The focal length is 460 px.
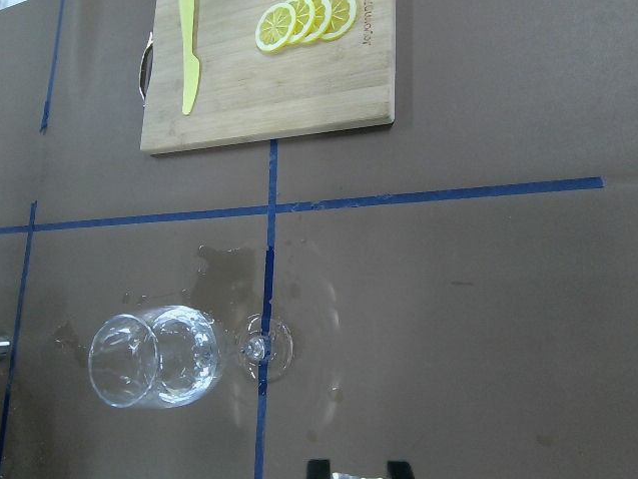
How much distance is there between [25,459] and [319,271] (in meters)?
0.47

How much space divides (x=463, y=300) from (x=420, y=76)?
233 mm

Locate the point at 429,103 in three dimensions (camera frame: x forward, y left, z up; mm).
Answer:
(472, -112, 139)

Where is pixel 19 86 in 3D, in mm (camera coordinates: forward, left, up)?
(750, 487, 248)

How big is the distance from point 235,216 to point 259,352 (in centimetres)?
15.7

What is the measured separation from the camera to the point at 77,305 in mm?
615

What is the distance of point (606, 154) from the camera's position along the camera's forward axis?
40.1 cm

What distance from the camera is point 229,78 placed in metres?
0.56

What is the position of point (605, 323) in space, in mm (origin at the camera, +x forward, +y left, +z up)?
(381, -236, -69)

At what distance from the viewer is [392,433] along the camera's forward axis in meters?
0.43

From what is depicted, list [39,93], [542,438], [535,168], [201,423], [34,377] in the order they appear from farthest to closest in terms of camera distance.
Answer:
[39,93]
[34,377]
[201,423]
[535,168]
[542,438]

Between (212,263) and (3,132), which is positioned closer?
(212,263)

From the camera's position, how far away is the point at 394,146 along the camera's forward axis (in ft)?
1.57

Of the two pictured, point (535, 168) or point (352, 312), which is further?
point (352, 312)

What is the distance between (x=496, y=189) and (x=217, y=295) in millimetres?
318

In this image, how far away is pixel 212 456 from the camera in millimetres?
499

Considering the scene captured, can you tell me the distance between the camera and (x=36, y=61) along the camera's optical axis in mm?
743

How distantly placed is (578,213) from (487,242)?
0.08 metres

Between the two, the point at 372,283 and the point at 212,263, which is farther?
the point at 212,263

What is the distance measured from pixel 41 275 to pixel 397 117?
0.53 m

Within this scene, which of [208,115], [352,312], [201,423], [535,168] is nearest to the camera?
[535,168]

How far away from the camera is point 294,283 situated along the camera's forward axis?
0.50 m

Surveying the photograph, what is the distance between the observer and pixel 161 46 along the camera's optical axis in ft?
2.01
